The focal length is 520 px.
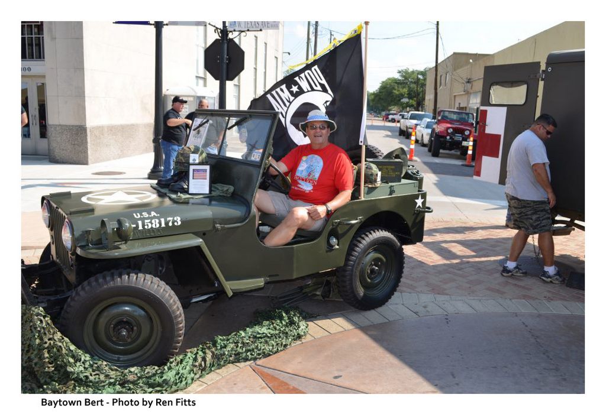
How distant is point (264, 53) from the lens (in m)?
34.6

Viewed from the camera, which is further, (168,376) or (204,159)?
(204,159)

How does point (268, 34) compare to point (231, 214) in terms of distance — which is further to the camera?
point (268, 34)

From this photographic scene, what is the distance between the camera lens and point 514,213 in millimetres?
5770

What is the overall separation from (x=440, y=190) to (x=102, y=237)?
9479 millimetres

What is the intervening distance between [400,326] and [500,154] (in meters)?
3.27

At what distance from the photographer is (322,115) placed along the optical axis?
4.42m

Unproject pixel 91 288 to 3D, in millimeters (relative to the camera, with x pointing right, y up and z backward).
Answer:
(-1319, -504, -3229)

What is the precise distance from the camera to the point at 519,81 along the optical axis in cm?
623

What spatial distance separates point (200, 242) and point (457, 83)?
42.4 metres

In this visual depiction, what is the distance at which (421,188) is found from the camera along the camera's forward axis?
212 inches

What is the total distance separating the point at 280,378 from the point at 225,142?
2.07 meters

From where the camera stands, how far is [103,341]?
3.34 metres

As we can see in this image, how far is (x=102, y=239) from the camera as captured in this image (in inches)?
128

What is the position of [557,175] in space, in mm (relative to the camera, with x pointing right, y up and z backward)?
(2877, 358, -5848)

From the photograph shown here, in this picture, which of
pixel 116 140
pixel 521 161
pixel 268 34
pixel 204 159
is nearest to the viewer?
pixel 204 159

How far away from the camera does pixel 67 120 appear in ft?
44.6

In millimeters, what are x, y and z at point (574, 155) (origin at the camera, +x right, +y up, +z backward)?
(2958, 571, -5645)

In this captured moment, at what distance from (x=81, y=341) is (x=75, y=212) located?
83 centimetres

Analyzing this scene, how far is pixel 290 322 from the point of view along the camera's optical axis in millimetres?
4254

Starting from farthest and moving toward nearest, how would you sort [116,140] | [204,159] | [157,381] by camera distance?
[116,140], [204,159], [157,381]

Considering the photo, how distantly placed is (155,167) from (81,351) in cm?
912
